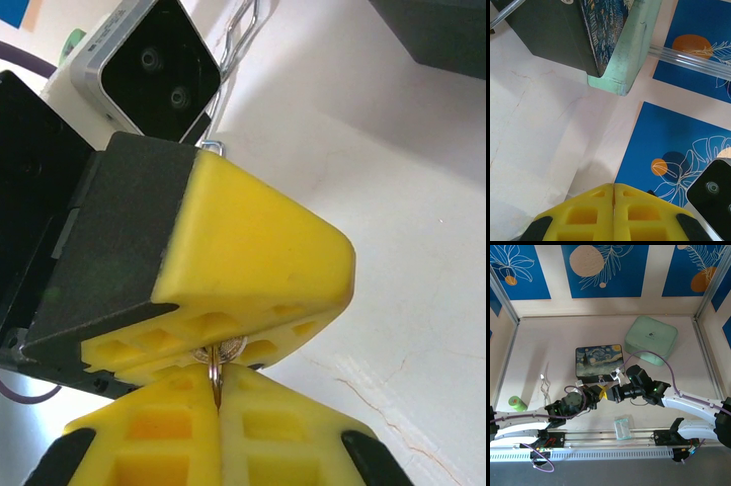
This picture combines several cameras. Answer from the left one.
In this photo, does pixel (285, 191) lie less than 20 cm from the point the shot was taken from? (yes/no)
no
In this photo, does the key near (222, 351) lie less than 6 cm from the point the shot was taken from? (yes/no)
no
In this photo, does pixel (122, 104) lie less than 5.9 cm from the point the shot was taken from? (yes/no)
no
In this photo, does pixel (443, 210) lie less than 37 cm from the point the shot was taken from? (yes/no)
yes
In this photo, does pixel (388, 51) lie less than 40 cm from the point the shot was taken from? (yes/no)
yes
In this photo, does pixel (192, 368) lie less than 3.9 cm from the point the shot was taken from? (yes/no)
no
